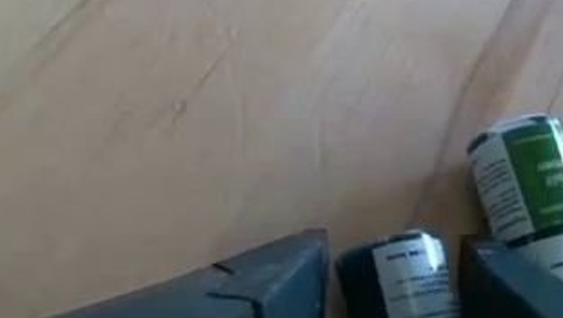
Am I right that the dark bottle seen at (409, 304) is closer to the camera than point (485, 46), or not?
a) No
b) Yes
b
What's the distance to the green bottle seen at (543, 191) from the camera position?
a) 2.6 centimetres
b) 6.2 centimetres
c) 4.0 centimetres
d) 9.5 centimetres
d
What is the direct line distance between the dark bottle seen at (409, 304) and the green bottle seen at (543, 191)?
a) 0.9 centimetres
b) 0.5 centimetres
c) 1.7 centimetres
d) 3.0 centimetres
d
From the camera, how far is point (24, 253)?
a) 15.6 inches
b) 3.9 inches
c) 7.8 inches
b
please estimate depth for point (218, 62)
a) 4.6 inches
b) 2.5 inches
a
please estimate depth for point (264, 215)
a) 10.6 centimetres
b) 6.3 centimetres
a
